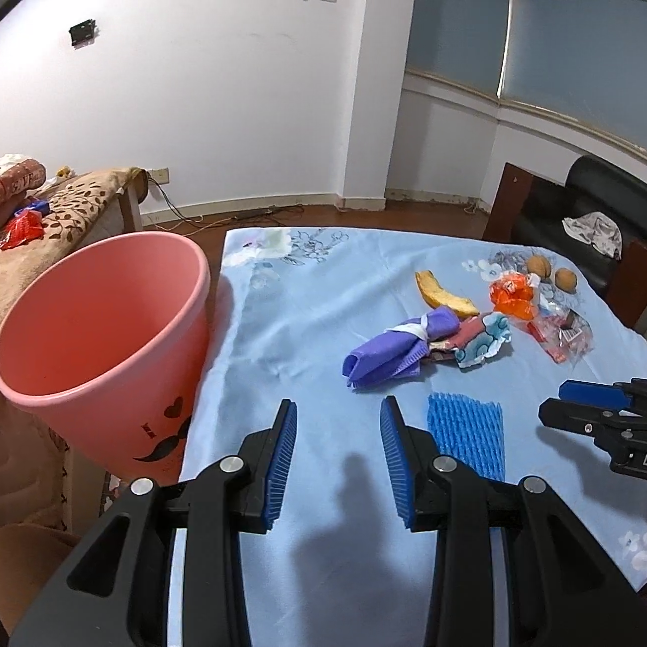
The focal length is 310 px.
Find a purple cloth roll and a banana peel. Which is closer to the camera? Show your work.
Purple cloth roll: at (393, 353), depth ≈ 19.6 cm
Banana peel: at (435, 295), depth ≈ 27.8 cm
Comparison: 19.6 < 27.8
Closer to the camera: purple cloth roll
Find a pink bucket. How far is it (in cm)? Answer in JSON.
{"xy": [100, 349], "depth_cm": 29.0}
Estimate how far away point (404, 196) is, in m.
2.03
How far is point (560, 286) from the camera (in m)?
0.34
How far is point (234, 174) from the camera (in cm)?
146.8
